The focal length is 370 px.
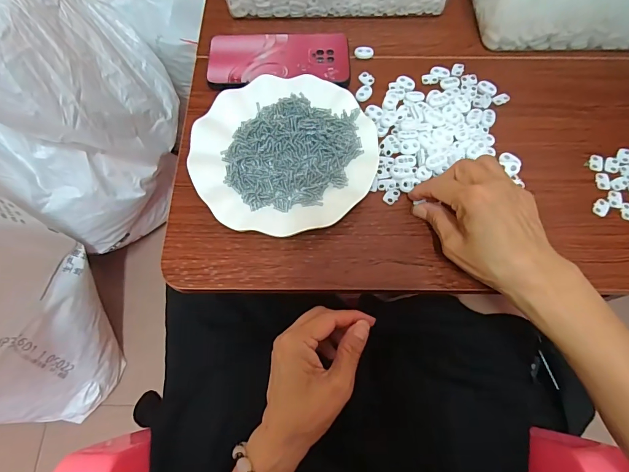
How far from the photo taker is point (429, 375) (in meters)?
0.404

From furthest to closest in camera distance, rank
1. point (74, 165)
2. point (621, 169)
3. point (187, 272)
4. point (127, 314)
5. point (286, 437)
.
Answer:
point (127, 314)
point (74, 165)
point (621, 169)
point (187, 272)
point (286, 437)

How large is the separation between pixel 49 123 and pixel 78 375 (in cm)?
44.9

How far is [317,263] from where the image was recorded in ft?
1.149

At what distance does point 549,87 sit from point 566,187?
13.6cm

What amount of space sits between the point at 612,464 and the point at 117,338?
2.782ft

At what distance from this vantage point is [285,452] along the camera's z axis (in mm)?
284

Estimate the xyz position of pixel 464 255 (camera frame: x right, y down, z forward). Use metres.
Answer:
(0.124, 0.017, 0.309)

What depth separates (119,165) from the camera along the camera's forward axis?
0.677 meters

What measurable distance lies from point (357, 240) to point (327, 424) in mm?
167

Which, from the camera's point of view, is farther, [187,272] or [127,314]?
[127,314]

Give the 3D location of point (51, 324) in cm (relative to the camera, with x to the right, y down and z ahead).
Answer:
(-44.3, 14.8, 62.9)

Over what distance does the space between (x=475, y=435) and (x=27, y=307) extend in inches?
26.43

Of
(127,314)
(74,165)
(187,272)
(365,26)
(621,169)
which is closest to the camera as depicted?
(187,272)

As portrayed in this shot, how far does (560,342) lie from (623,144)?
258mm

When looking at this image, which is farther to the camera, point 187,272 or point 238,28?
point 238,28

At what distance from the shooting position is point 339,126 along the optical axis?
390mm

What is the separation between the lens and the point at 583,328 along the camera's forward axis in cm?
27.5

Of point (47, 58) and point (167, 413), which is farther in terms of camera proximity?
point (47, 58)

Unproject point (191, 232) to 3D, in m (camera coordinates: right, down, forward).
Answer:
(-0.119, -0.003, 0.362)

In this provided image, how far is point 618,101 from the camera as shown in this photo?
16.87 inches

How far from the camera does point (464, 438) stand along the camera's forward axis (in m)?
0.376

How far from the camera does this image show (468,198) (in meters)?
0.297
